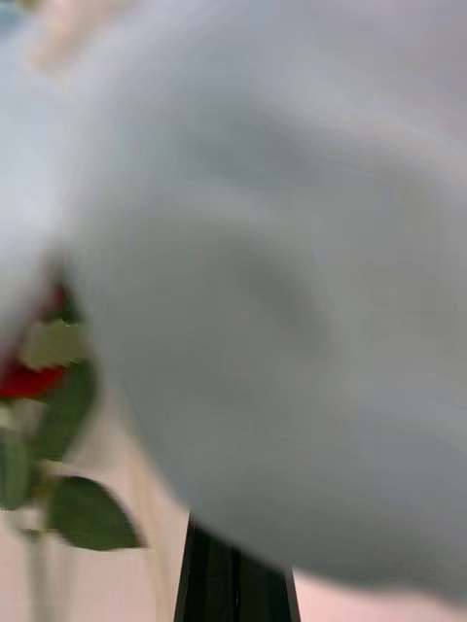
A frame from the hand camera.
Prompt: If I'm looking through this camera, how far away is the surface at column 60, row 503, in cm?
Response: 21.7

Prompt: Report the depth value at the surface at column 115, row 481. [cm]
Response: 20.9

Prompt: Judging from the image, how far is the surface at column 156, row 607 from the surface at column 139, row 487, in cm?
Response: 6.3

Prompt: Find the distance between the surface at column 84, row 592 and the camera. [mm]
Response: 213

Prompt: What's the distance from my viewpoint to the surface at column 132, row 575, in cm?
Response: 20.4

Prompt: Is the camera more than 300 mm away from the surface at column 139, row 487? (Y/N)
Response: N

